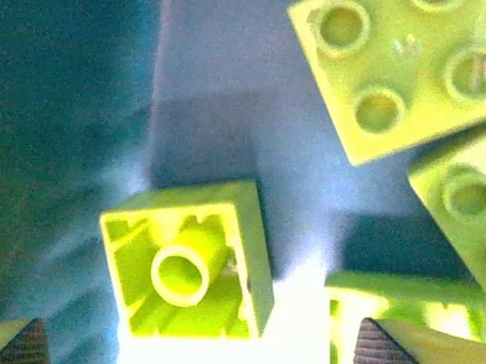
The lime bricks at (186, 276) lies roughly 2 cm from the fingertips.
